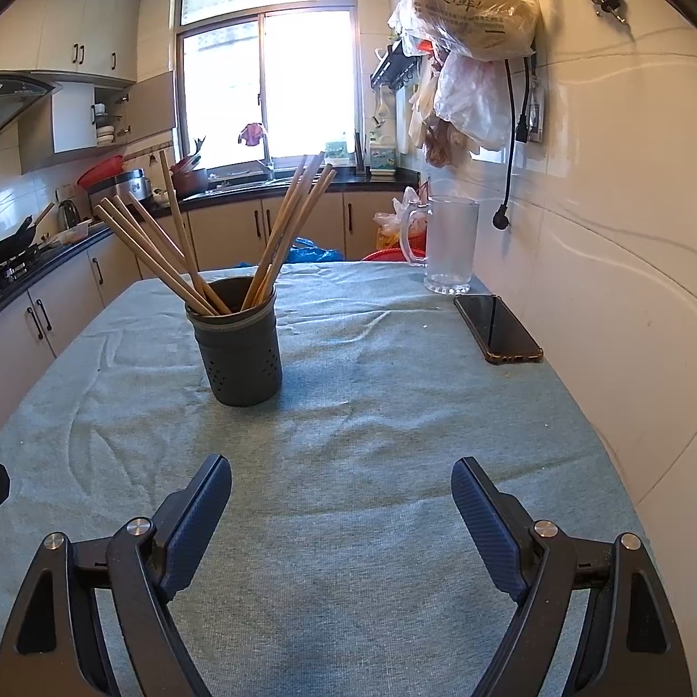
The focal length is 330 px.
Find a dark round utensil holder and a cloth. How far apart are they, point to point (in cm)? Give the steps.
Dark round utensil holder: at (238, 345), depth ≈ 26.2 cm
Cloth: at (342, 575), depth ≈ 17.9 cm
Offset across the image ≈ 17.2 cm
Depth offset = 26.2 - 17.9 = 8.3 cm
Total distance = √(offset across the image² + depth offset²) = √(17.2² + 8.3²) = 19.1 cm
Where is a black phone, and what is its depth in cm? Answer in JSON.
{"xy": [497, 330], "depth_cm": 39.1}
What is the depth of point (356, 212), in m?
1.36
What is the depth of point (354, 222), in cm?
138.7
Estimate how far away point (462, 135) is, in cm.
71.2
